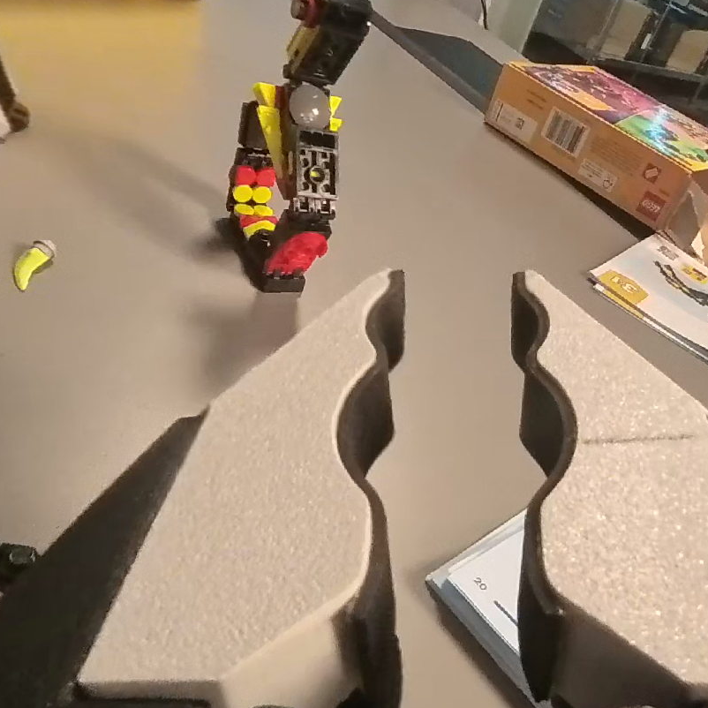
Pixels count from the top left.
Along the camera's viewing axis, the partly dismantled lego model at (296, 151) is 247mm out.
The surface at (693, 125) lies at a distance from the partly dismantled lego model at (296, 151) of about 391mm.
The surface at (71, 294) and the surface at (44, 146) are 99mm apart.
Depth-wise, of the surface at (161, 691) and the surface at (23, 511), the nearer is the surface at (161, 691).
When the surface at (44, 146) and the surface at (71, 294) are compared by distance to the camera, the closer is the surface at (71, 294).
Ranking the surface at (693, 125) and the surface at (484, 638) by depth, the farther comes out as the surface at (693, 125).
